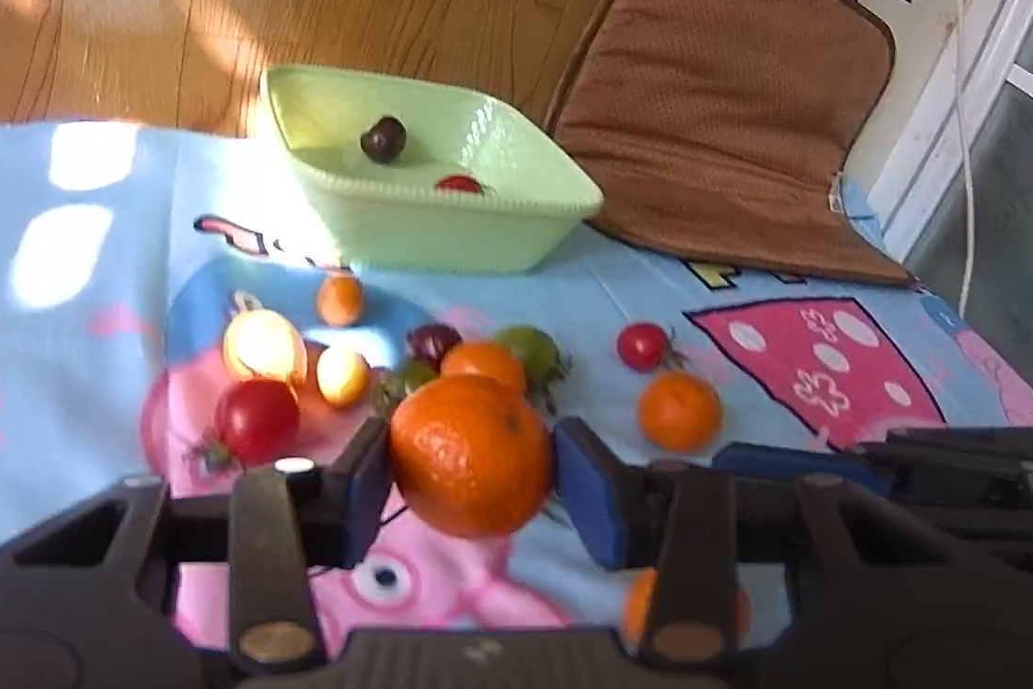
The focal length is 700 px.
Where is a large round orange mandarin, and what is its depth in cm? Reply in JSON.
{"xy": [470, 456], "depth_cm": 13.7}
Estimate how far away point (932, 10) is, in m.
0.624
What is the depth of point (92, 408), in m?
0.217
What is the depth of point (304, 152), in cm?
43.0
